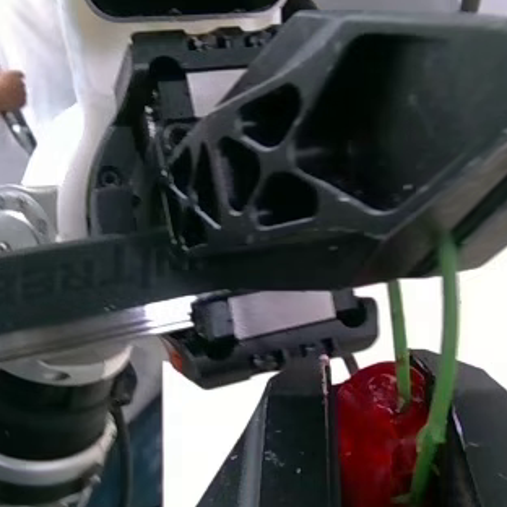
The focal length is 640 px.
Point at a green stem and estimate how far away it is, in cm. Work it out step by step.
Location: (433, 434)
Edges: (425, 496), (455, 247)
Apparent size = sqrt((455 - 425)**2 + (496 - 247)**2) = 251 px
Actual size ~ 2.8 cm
Distance from the camera = focal length * actual size / apparent size = 640 * 2.8 / 251 = 7.1 cm
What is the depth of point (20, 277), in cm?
10.7
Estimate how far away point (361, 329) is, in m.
0.114
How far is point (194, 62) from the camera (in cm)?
11.7
